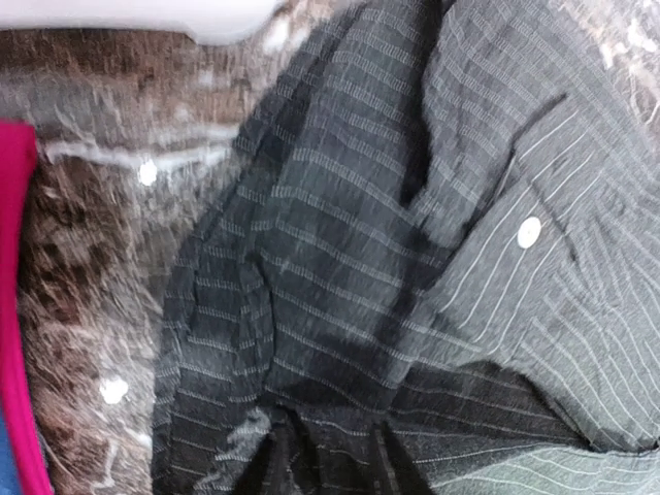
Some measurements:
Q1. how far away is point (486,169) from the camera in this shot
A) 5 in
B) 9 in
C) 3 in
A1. A

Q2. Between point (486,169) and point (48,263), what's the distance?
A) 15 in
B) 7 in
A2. B

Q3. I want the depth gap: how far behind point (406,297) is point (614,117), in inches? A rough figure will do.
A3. 1 in.

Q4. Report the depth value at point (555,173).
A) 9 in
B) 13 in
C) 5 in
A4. C

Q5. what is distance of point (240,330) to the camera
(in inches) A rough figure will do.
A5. 5 in.

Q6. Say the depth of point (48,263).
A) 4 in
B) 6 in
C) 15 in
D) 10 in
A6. A

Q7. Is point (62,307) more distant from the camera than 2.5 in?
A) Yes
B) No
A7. A

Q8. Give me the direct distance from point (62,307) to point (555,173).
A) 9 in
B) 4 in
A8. A

